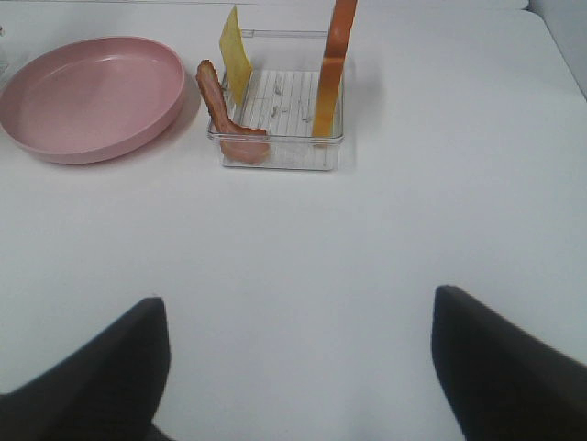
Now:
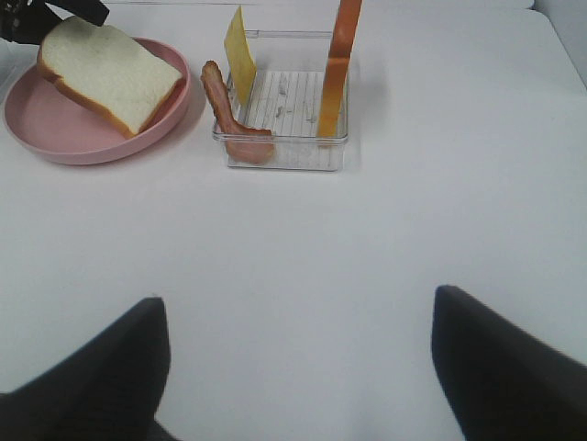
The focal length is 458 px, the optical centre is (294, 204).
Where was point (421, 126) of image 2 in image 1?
[416, 126]
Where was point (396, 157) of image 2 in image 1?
[392, 157]
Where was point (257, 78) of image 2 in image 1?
[252, 78]
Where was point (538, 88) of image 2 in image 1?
[533, 88]
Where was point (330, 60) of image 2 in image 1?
[325, 59]
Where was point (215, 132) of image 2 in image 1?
[211, 132]
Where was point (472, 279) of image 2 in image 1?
[468, 279]
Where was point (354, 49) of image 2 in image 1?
[349, 48]
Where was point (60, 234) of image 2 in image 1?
[53, 235]
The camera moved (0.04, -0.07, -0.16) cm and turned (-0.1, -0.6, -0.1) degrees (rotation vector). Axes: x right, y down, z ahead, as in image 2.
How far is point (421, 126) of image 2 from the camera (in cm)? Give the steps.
Same point in image 1: (416, 126)
Lens distortion: small
Corrected for the turn = (416, 126) rotated by (0.1, 0.6, 0.1) degrees = (421, 125)
Shift in y = 125 - 126 = -1 px, too small to triangulate
Depth by eye ≈ 51.3 cm
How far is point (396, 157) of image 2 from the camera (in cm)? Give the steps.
Same point in image 1: (392, 157)
Lens distortion: small
Corrected for the turn = (392, 157) rotated by (0.1, 0.6, 0.1) degrees = (397, 156)
Shift in x = 397 - 396 = 1 px, too small to triangulate
Depth by eye ≈ 48.3 cm
